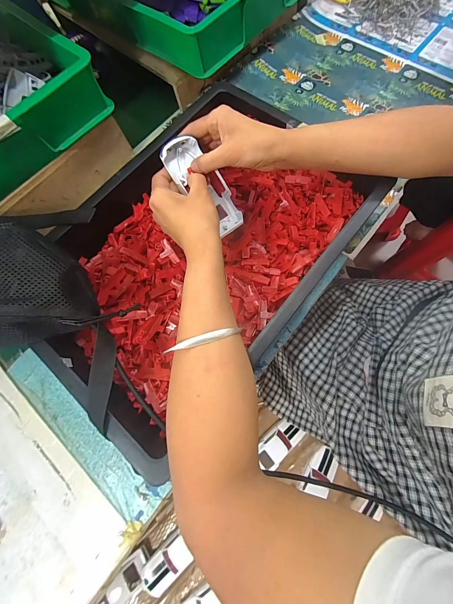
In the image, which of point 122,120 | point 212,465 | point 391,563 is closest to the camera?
point 391,563

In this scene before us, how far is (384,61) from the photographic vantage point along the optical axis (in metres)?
0.48

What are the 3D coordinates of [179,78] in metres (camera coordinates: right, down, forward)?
(-0.081, -0.403, 0.452)

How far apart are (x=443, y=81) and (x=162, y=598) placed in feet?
3.51

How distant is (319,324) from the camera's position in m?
0.46

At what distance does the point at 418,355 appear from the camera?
30.0 centimetres

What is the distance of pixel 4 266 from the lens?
300 millimetres

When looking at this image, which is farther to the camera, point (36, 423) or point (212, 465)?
point (36, 423)

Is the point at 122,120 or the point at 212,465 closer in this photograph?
the point at 212,465

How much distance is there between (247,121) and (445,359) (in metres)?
0.31

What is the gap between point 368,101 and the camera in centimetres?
45.6

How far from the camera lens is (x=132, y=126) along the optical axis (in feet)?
2.40

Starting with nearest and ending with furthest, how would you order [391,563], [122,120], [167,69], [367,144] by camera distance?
1. [391,563]
2. [367,144]
3. [167,69]
4. [122,120]

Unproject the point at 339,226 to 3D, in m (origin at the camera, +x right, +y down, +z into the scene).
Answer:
(0.158, -0.107, 0.354)

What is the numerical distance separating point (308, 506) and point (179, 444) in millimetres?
104

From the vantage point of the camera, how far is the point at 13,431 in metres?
0.41

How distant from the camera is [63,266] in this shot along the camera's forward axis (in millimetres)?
311

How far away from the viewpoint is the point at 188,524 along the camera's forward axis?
215 mm

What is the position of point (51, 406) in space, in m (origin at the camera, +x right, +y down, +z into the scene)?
(-0.233, 0.135, 0.411)

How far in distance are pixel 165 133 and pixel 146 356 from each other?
0.32 m

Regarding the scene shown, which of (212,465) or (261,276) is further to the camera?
(261,276)

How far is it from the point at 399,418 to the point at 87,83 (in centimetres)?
58.2

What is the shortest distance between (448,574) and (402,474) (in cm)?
28.9
